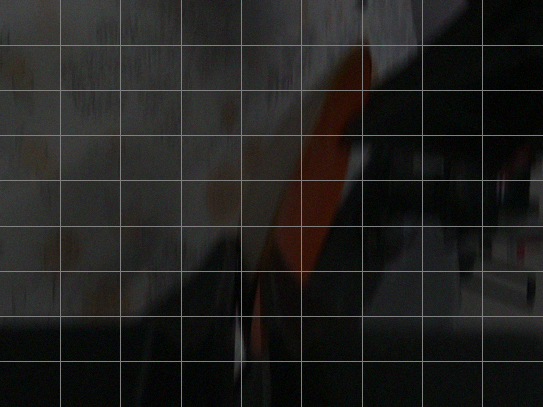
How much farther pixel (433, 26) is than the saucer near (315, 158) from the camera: 19 inches.
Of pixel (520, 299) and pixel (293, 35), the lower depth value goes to pixel (293, 35).
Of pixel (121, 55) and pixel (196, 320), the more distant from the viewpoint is pixel (121, 55).
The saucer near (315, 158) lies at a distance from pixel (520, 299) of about 94 inches.
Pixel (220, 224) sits 11 inches from the camera.
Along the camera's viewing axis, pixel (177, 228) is 10 inches out.
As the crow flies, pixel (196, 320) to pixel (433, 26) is 27 inches.
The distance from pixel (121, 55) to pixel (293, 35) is 7 inches.
